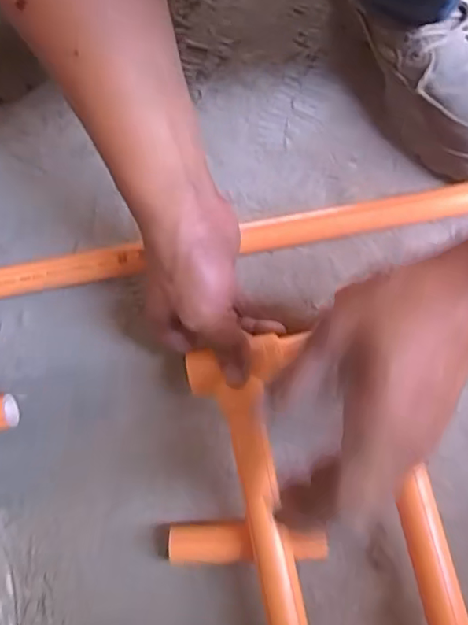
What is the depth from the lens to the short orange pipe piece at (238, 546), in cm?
37.5
